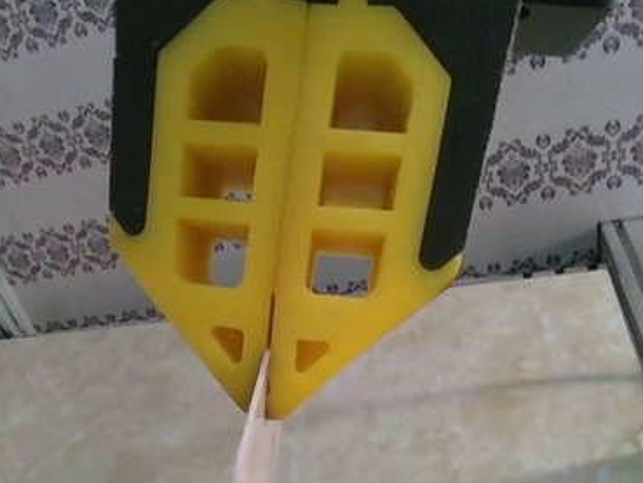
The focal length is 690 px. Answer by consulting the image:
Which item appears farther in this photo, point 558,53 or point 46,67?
point 46,67

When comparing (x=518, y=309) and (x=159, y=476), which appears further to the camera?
(x=518, y=309)

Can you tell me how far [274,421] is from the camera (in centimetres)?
11.2

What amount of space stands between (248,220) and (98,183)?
2.366ft

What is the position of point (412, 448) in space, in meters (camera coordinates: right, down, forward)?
(0.068, 0.157, 0.518)

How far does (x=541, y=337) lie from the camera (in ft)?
1.953

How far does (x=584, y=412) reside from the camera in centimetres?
51.2

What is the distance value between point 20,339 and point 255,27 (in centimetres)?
82.1

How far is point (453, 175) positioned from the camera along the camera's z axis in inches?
3.74

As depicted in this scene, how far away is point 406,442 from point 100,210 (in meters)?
0.463

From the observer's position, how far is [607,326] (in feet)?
1.927

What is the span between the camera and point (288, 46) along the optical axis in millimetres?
93

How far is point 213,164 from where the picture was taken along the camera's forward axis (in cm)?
10.3

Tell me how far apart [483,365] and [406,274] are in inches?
19.93

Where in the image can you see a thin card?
(257, 476)

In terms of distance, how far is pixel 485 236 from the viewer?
2.445ft

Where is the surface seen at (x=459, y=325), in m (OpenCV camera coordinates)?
(0.123, 0.077, 0.635)

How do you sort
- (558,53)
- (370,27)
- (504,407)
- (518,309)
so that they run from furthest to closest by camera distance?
(518,309)
(504,407)
(558,53)
(370,27)
